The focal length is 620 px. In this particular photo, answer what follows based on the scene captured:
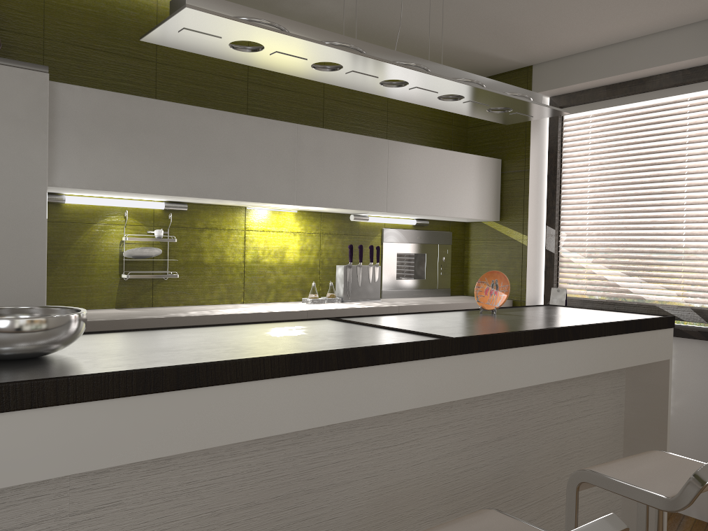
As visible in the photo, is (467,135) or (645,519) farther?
(467,135)

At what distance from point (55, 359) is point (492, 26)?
295 centimetres

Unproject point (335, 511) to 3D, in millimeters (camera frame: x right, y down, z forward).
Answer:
(-56, 755, 1904)

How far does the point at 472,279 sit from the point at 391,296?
0.74m

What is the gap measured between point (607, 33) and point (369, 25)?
1.36m

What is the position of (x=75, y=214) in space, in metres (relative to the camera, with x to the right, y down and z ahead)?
(-1.31, -0.24, 2.93)

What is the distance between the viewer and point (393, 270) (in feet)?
13.7

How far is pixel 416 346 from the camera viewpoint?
180 centimetres

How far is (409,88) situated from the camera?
7.34ft

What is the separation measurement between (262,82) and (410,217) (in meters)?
1.35

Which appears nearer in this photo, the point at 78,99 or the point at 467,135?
the point at 78,99

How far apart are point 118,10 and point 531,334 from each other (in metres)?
2.46

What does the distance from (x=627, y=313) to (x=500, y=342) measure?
3.95 feet

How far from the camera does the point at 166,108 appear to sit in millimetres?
2839

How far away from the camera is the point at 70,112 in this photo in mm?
2587

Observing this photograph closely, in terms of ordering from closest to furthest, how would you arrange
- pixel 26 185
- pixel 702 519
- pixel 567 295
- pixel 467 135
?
pixel 26 185, pixel 702 519, pixel 467 135, pixel 567 295

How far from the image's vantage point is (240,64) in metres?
3.43

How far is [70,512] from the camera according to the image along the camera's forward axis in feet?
4.67

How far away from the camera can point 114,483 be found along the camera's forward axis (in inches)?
58.5

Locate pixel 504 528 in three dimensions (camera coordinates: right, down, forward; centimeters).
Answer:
(36, 63, 148)

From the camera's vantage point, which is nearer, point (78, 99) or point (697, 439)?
point (78, 99)

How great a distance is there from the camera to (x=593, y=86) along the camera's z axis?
3948 millimetres

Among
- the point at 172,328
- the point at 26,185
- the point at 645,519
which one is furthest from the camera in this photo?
the point at 26,185
